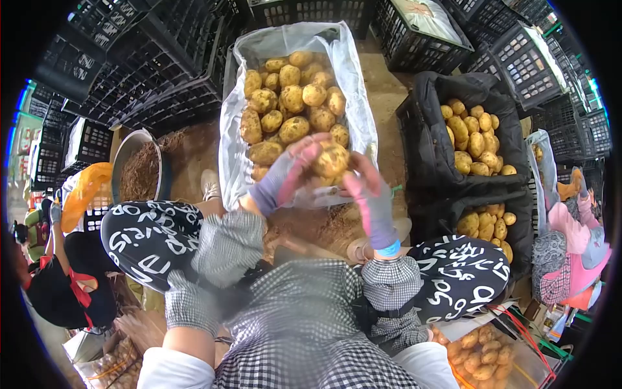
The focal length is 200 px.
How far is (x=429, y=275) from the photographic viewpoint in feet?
1.106

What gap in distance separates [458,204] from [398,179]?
0.314 m

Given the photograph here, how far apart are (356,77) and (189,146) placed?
0.730 m

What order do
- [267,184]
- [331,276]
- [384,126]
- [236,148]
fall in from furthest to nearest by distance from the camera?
[384,126]
[236,148]
[331,276]
[267,184]

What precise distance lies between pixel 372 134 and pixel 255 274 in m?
0.394

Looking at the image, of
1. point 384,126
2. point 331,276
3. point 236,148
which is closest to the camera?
point 331,276

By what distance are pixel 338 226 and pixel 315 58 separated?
0.579m

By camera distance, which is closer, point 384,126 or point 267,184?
point 267,184

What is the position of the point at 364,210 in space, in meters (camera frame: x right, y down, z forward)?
(0.079, 0.019, 0.312)

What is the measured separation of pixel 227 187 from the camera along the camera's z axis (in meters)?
0.415

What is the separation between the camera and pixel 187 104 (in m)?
0.558

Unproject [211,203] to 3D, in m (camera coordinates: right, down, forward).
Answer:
(-0.332, 0.017, 0.582)

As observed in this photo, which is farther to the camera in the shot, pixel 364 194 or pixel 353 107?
pixel 353 107

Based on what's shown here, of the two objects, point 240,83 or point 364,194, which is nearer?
point 364,194

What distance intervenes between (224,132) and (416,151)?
1.820ft

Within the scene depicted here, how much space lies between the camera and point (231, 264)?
26.8 cm

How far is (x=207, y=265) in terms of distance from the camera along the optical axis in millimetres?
261

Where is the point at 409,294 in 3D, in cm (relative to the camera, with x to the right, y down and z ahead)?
(16.5, 16.8, 29.2)

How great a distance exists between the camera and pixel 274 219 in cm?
70.9

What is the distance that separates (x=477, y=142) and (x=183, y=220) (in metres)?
0.894

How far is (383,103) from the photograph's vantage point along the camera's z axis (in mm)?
727

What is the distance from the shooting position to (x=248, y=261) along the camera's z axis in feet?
0.980

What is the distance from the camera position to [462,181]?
0.422 m
